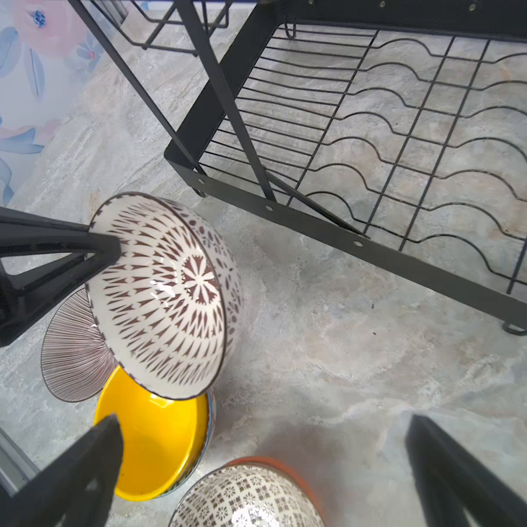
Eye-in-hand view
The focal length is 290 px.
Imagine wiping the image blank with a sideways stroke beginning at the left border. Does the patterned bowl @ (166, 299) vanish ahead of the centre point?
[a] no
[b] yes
b
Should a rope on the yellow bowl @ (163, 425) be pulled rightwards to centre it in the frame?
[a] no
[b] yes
b
